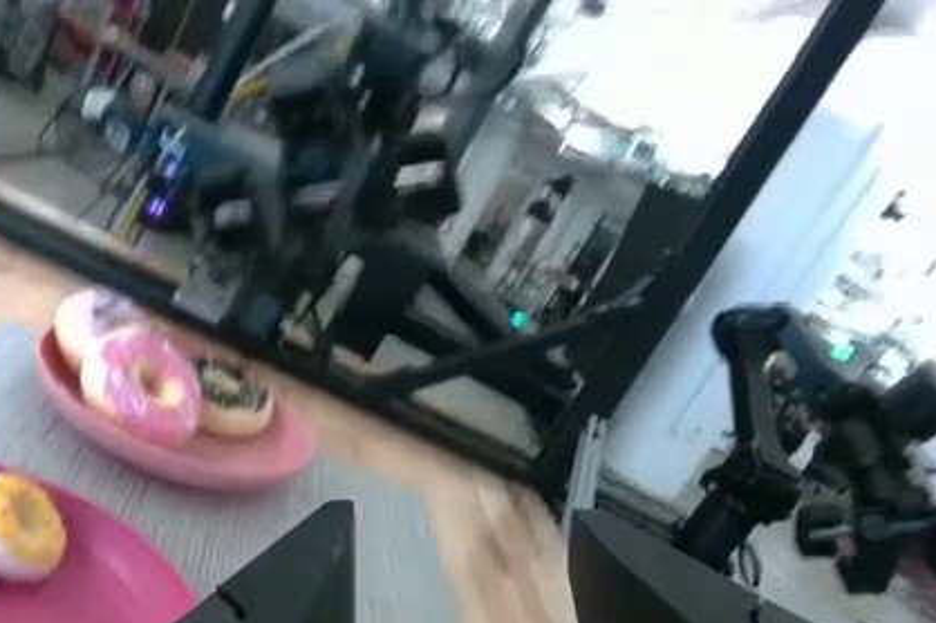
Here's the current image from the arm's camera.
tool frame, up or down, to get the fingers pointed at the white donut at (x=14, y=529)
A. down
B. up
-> A. down
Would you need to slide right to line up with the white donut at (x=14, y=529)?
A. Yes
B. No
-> B. No
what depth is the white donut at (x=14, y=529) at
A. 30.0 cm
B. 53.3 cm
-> A. 30.0 cm
